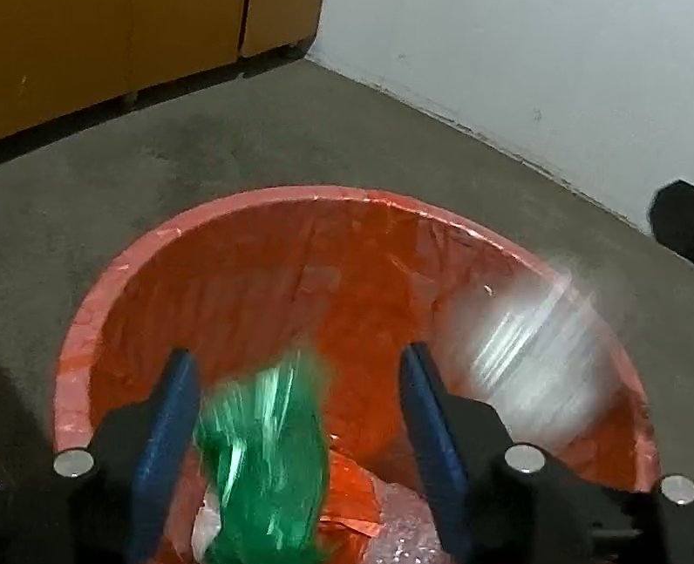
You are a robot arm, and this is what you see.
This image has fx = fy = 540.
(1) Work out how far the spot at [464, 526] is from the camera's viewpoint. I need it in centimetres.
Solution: 7.5 centimetres
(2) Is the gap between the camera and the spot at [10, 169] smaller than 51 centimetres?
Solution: no
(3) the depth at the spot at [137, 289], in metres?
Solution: 0.232 metres
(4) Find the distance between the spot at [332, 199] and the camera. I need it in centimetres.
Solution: 30.9 centimetres
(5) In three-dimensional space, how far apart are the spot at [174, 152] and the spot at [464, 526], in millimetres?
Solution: 1175 millimetres
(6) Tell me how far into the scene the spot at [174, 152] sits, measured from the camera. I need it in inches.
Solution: 44.5 inches
